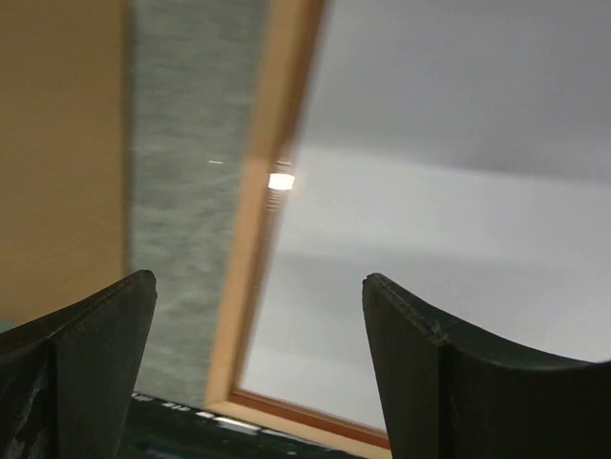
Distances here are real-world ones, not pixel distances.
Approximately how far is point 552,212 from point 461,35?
9.8 centimetres

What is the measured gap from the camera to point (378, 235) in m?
0.231

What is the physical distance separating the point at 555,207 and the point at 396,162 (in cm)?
8.1

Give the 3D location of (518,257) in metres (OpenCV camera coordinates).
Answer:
(0.112, 0.015, 0.226)

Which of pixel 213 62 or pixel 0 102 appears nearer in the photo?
pixel 213 62

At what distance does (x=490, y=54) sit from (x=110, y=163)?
0.656 ft

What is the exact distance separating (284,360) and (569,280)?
17.5 cm

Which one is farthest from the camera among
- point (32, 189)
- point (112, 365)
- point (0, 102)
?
point (32, 189)

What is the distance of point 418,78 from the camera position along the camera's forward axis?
19.2 cm

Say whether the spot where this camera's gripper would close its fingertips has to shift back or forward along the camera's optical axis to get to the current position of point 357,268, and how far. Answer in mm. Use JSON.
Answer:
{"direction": "forward", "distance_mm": 94}

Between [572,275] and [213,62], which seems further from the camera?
[572,275]

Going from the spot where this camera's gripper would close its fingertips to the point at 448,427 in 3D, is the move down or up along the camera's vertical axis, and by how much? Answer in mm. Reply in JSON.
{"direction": "down", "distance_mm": 19}

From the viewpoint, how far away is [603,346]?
9.63 inches

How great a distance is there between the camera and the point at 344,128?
20.6 centimetres

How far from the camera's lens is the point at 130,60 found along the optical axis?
20.2 cm

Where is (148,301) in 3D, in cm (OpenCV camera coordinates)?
(-5.3, 2.4, 13.6)

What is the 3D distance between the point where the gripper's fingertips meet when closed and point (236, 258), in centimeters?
8.4

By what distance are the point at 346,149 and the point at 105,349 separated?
0.488 feet

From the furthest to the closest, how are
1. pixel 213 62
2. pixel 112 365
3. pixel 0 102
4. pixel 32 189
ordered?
pixel 32 189, pixel 0 102, pixel 213 62, pixel 112 365

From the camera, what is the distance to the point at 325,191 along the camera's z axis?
0.731 ft

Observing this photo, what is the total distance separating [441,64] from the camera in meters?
0.188

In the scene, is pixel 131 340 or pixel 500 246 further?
pixel 500 246

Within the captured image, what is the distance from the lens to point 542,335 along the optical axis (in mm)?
246

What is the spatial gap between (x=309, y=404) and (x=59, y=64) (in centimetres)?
26.7

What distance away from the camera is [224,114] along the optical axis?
0.210 m

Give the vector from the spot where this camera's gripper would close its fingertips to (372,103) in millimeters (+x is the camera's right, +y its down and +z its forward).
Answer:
(49, -78, 51)

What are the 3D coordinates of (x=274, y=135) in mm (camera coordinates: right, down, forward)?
(-15, -45, 196)
